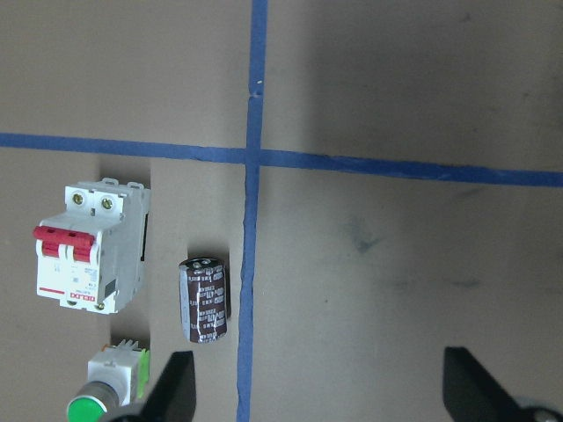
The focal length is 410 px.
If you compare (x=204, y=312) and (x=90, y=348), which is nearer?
(x=204, y=312)

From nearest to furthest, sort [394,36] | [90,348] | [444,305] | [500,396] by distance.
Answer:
[500,396] → [394,36] → [444,305] → [90,348]

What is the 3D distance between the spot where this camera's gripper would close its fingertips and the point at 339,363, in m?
0.152

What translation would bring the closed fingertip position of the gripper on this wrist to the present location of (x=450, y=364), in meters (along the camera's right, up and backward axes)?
(0.044, 0.006, 0.022)

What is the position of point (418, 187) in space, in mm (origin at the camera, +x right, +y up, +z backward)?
(89, 15, -273)

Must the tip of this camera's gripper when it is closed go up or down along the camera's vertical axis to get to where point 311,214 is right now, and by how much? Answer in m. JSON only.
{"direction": "up", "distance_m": 0.056}

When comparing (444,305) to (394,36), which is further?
(444,305)

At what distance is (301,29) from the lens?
0.852ft

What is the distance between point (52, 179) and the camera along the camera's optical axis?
0.943 ft

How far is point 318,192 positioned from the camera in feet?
0.911

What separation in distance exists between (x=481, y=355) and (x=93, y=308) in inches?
10.48

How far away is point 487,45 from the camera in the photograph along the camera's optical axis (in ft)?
0.835

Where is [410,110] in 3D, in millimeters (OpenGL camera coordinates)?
(81, 65, -264)

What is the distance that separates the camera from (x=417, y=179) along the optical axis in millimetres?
272

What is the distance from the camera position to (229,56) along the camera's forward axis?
26.5 cm

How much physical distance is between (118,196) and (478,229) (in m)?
0.234

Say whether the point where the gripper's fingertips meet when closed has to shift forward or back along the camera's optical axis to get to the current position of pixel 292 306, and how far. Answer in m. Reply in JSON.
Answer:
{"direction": "forward", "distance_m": 0.133}

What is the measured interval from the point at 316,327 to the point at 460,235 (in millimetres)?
120

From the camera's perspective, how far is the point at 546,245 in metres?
0.275

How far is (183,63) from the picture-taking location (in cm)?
26.8

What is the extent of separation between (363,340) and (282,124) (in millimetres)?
165

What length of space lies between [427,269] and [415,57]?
14.1 cm

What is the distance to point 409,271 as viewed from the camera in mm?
284

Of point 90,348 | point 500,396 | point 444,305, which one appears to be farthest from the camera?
point 90,348

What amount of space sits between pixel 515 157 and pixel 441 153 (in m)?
0.048

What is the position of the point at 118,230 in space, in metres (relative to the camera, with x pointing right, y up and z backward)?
(-0.100, -0.012, -0.243)
